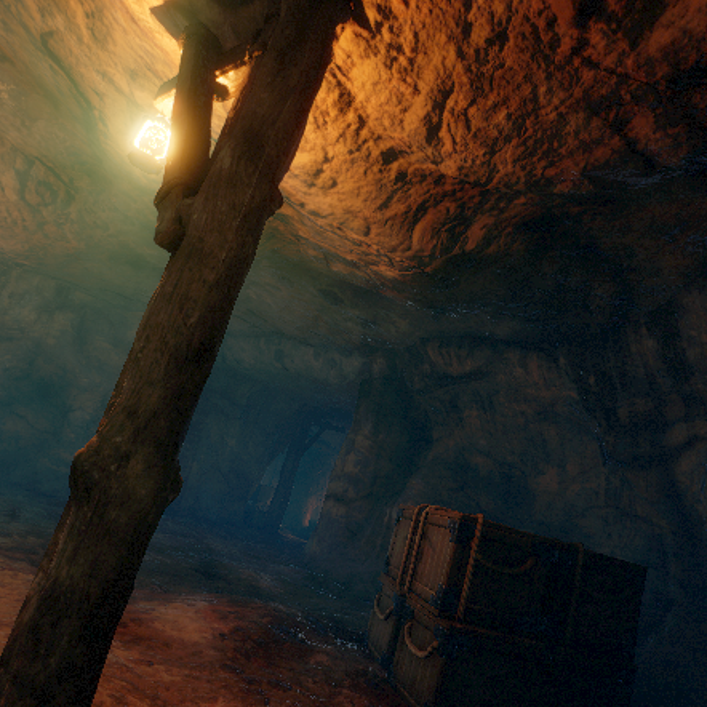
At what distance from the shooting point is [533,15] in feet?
11.1

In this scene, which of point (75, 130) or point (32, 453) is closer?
point (75, 130)

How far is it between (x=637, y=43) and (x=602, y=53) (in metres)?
0.21

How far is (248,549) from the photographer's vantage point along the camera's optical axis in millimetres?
11579

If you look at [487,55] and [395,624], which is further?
[395,624]

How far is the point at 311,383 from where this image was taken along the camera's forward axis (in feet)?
47.2

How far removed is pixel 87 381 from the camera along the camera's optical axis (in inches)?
534

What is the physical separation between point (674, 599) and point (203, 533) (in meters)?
9.65

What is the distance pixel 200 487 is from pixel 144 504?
13.8 metres

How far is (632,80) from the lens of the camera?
3564mm

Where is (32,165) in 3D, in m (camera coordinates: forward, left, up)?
(8.61, 4.89, 2.84)

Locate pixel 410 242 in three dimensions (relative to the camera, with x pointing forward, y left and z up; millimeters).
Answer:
(5859, -664, 1225)

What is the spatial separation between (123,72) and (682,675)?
912 centimetres

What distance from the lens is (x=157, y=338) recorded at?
8.34ft

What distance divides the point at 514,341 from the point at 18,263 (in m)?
10.2

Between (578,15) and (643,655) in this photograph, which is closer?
(578,15)

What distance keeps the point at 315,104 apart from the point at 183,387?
120 inches

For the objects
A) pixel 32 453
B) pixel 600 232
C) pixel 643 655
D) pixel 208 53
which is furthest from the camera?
pixel 32 453

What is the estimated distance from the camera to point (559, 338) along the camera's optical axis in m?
8.39

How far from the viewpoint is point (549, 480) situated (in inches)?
370

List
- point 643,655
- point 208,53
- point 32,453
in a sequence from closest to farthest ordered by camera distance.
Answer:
point 208,53 → point 643,655 → point 32,453

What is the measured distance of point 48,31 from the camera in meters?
5.52

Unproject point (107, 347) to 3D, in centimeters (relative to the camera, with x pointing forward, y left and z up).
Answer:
(1416, 641, 7)
